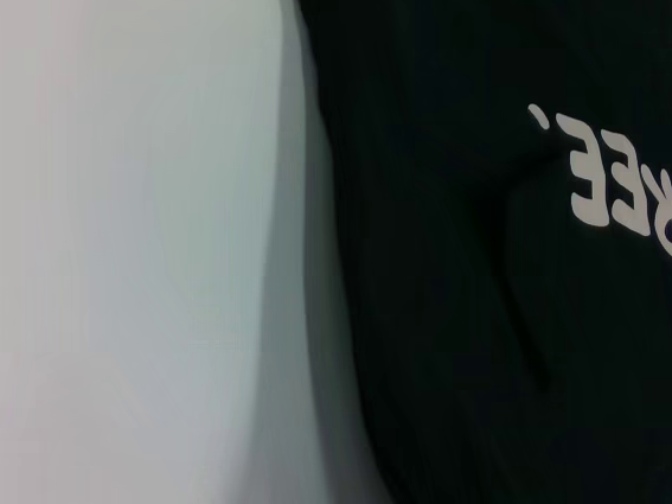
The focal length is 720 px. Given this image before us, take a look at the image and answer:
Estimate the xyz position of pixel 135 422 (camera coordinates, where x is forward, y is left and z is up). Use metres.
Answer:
(0.163, 0.045, -0.039)

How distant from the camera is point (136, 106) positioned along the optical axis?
0.188 metres

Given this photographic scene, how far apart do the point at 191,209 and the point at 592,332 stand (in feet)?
0.606

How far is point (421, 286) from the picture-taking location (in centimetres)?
22.9

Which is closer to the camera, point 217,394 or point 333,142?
point 217,394

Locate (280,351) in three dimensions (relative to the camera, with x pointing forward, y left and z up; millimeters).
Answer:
(196, 15, -27)

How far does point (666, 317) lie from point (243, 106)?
0.245 metres

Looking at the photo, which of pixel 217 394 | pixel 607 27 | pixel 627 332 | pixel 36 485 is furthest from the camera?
pixel 607 27

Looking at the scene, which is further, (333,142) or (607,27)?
(607,27)

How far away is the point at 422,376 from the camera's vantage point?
21.6 cm

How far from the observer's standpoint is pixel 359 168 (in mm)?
228

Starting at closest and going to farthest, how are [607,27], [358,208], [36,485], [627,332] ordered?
[36,485] → [358,208] → [627,332] → [607,27]

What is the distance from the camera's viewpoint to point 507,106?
30.9cm

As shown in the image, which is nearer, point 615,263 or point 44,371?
point 44,371

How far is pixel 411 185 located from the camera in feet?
0.795

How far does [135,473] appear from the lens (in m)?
0.160

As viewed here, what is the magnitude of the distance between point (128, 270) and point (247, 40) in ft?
0.287

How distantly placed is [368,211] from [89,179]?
86mm

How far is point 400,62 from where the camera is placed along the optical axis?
260mm

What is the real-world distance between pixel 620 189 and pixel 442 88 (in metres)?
0.131

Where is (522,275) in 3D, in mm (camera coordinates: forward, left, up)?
(269, -69, -9)

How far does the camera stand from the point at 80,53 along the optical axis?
0.180m

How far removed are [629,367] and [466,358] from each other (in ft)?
0.383
